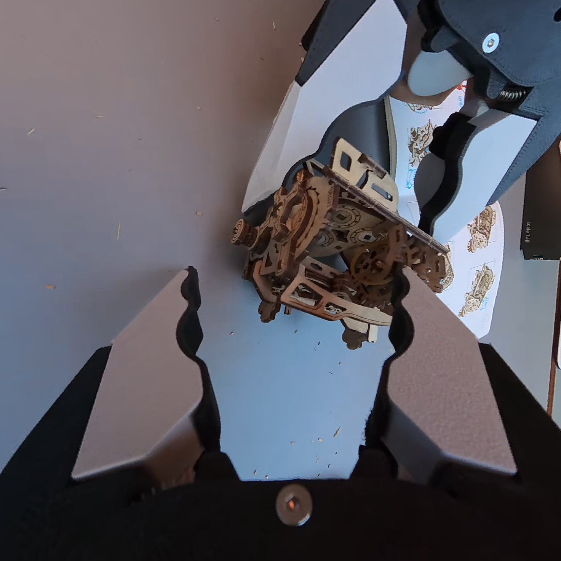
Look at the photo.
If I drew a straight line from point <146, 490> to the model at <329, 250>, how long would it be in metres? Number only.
0.143
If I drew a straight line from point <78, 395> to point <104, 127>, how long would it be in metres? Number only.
0.120
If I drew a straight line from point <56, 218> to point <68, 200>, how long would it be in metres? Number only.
0.009
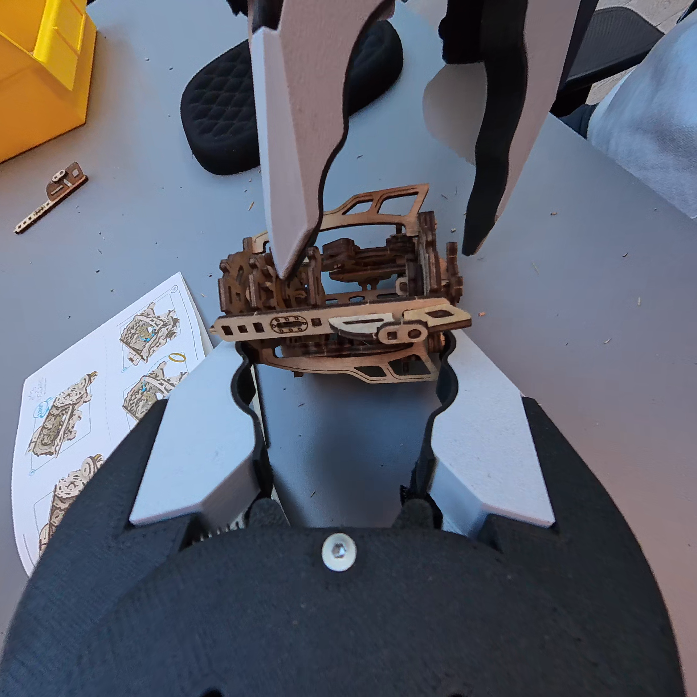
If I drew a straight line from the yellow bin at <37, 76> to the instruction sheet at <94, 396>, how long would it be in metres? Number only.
0.310
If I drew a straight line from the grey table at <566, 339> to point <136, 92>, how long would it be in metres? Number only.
0.451
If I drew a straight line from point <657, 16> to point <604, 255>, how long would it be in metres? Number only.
1.701
